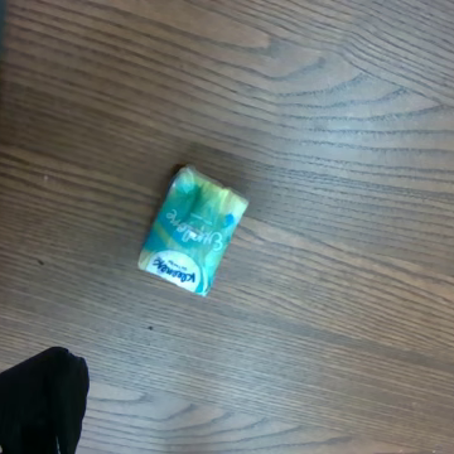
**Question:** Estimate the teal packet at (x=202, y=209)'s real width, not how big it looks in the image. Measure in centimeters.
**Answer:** ~4.9 centimeters

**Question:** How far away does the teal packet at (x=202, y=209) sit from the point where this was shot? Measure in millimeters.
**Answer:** ~263 millimeters

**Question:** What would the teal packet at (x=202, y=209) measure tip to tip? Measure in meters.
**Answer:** ~0.073 meters

